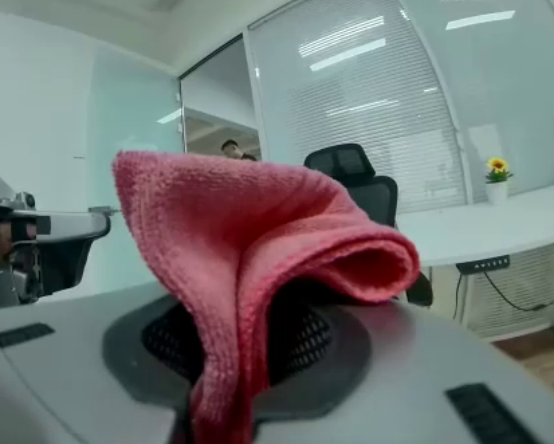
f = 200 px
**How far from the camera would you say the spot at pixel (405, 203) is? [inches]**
about 38.8 inches

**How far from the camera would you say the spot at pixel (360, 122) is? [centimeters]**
about 99.9 centimeters

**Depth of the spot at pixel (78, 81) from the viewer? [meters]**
about 0.809 meters

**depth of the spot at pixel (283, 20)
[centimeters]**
about 101.5 centimeters

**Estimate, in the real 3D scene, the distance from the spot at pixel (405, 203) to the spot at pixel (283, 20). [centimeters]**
about 146.7 centimeters

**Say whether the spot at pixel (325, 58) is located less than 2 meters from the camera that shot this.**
yep

